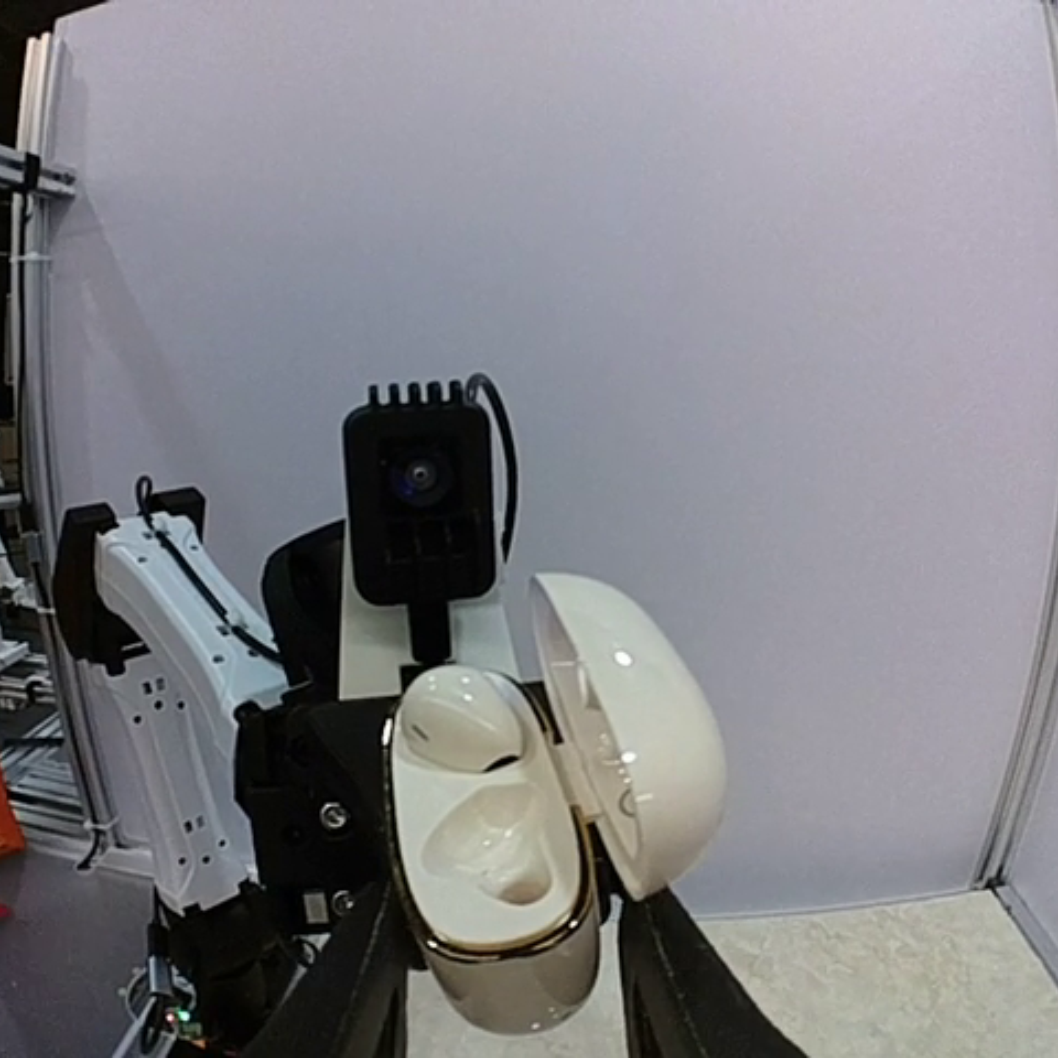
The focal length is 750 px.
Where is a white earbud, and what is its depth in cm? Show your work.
Location: (459, 717)
Endpoints: (405, 738), (510, 703)
Span in the image = √((510 − 405)² + (738 − 703)²) = 111 px
Actual span ≈ 1.5 cm
Distance = focal length × actual span ÷ span in the image = 750 × 1.5 ÷ 111 = 10.1 cm
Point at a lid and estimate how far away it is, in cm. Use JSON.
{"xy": [635, 717], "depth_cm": 8.0}
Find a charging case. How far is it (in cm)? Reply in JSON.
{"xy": [492, 847], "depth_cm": 8.6}
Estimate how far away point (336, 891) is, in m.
0.164
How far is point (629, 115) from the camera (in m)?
0.568
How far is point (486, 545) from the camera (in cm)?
18.5
